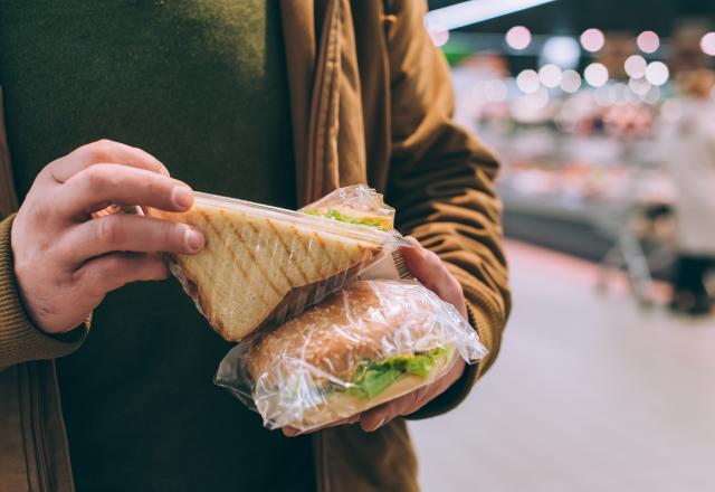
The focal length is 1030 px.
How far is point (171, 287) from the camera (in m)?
0.690
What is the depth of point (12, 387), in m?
0.633
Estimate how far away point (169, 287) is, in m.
0.689
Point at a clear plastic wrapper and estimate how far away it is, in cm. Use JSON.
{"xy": [350, 355], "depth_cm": 60.0}
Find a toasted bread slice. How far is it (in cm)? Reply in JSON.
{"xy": [257, 264], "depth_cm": 60.1}
